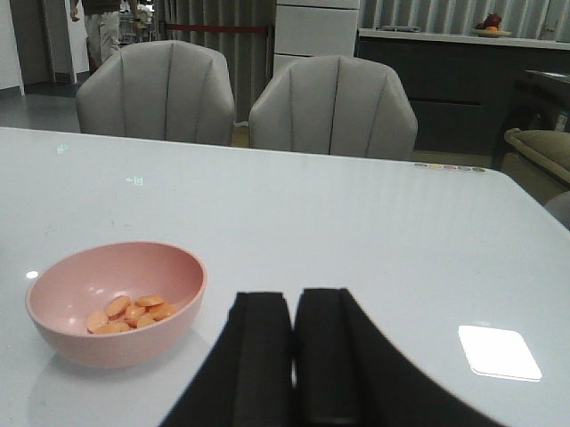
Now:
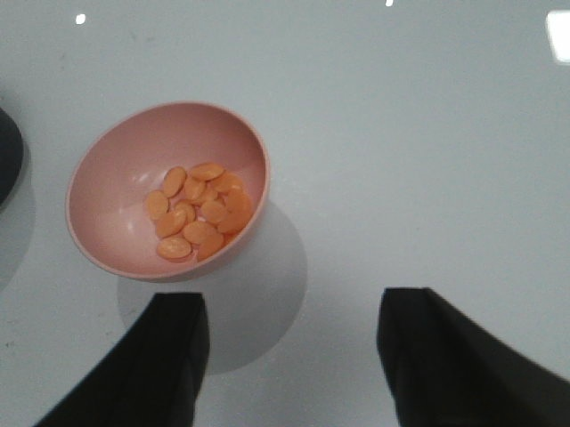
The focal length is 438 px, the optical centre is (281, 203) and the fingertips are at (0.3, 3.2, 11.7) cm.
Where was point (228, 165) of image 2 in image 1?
[168, 297]
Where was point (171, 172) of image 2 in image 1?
[118, 299]
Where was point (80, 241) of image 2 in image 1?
[32, 311]
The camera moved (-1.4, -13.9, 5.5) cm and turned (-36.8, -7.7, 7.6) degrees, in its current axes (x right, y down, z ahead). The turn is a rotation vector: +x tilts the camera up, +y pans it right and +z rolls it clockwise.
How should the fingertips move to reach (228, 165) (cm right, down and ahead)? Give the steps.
In image 1: (168, 297)
Lens distortion: small
With the camera's turn undone = (168, 297) rotated by (36.8, 7.7, -7.6) degrees = (220, 15)
Shift in y = 15 - 165 = -150 px
Pixels from centre = 15 - 203 = -188 px
Depth = (focal length * move down - pixels from centre * move ahead) / shift = (438 * (-13.9) - (-188) * 5.5) / (-150) = (-6088.2 - (-1034)) / (-150) = -5054.2 / (-150) = 33.7 cm
Right of the camera = (x - centre x) * depth / focal length = (228 - 281) * 33.7 / 438 = -4.1 cm
Down from the camera = (y - centre y) * depth / focal length = (165 - 203) * 33.7 / 438 = -2.9 cm
From the fingertips = (right, down, depth) - fingertips = (-4.1, -2.9, 33.7) - (0.3, 3.2, 11.7) = (-4.4, -6.1, 22.0) cm
Between the fingers? no
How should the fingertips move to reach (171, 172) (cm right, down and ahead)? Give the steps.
In image 1: (118, 299)
Lens distortion: small
With the camera's turn undone = (118, 299) rotated by (36.8, 7.7, -7.6) degrees = (171, 25)
Shift in y = 25 - 172 = -147 px
Pixels from centre = 25 - 203 = -178 px
Depth = (focal length * move down - pixels from centre * move ahead) / shift = (438 * (-13.9) - (-178) * 5.5) / (-147) = (-6088.2 - (-979)) / (-147) = -5109.2 / (-147) = 34.8 cm
Right of the camera = (x - centre x) * depth / focal length = (171 - 281) * 34.8 / 438 = -8.7 cm
Down from the camera = (y - centre y) * depth / focal length = (172 - 203) * 34.8 / 438 = -2.5 cm
From the fingertips = (right, down, depth) - fingertips = (-8.7, -2.5, 34.8) - (0.3, 3.2, 11.7) = (-9.0, -5.7, 23.1) cm
Between the fingers? no
